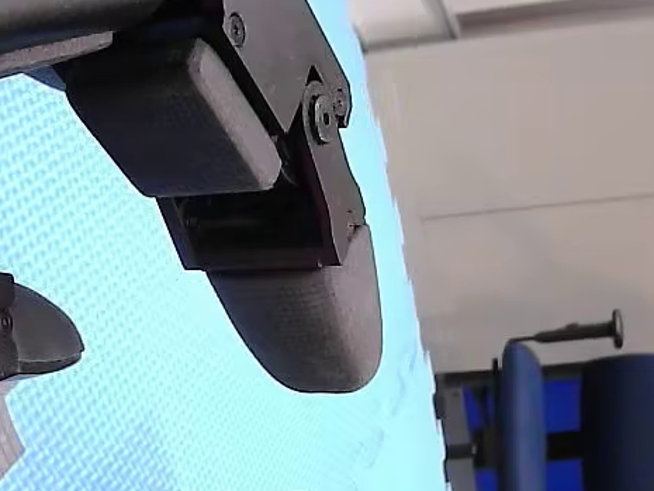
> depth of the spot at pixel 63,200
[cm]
26.9 cm.
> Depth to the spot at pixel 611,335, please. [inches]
84.0 in.
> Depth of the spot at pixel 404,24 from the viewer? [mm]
2422 mm.
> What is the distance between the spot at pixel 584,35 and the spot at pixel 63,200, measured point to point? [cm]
213.1 cm.
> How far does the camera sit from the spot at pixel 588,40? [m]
2.207 m.
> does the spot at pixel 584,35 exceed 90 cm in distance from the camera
Yep.
